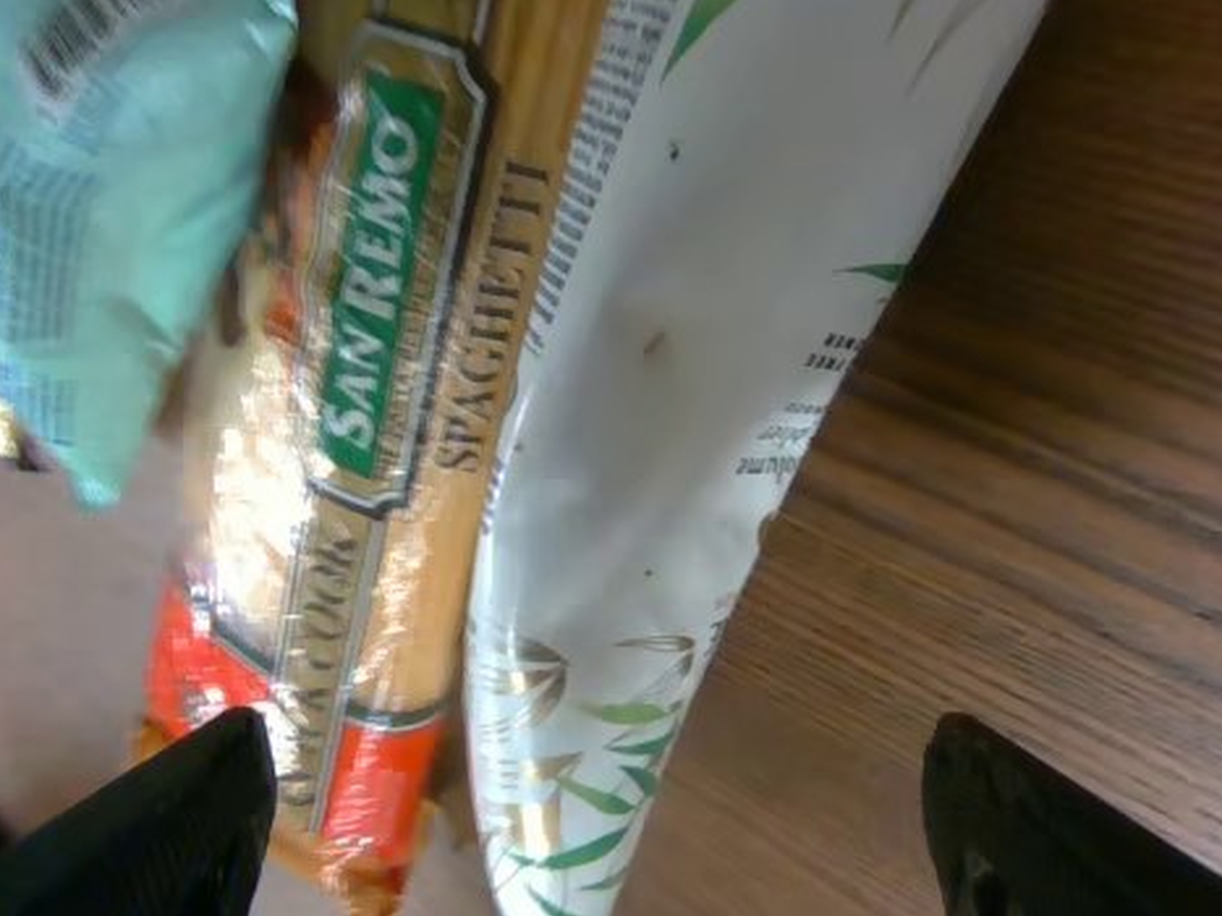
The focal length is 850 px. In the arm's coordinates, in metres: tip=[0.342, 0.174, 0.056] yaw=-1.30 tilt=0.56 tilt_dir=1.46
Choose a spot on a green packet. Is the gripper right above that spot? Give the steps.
Green packet: at (126, 66)
Where the gripper would land: (735, 617)
Offset right in the picture: about -0.079 m
Offset up in the picture: about 0.080 m
Picture right, in the arm's axes = (cos(yaw), sin(yaw)) = (cos(-1.30), sin(-1.30)) = (0.267, -0.964)
Picture up, in the arm's axes = (-sin(yaw), cos(yaw)) = (0.964, 0.267)
Move = offset right * picture right + offset up * picture up = -0.079 * (0.267, -0.964) + 0.080 * (0.964, 0.267) = (0.056, 0.098) m
Target = tip + move = (0.342, 0.174) + (0.056, 0.098) = (0.398, 0.272) m
Length of the move = sqrt(0.056^2 + 0.098^2) = 0.113 m
Lined up (within 0.02 m)? 0.113 >= 0.02, so no
